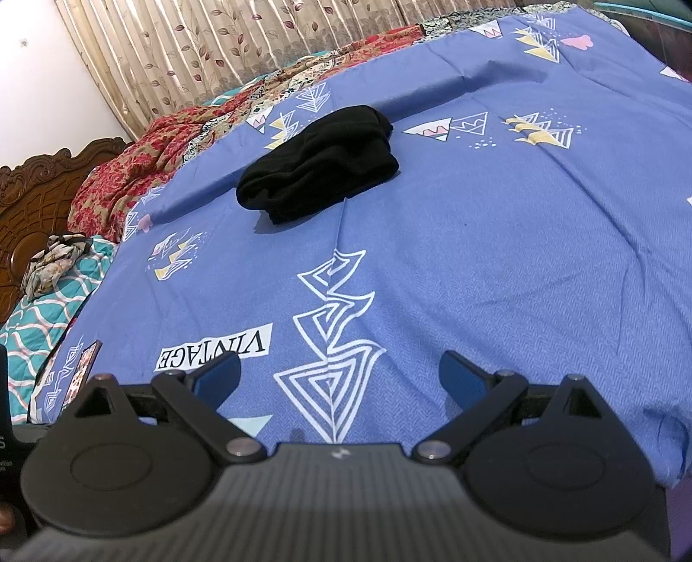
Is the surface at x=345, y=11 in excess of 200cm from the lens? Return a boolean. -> false
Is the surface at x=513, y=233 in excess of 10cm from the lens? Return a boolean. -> true
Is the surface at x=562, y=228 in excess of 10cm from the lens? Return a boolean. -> true
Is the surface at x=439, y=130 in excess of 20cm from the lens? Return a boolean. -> true
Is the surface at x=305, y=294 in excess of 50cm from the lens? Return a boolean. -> false
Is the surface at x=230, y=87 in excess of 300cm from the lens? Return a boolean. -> false
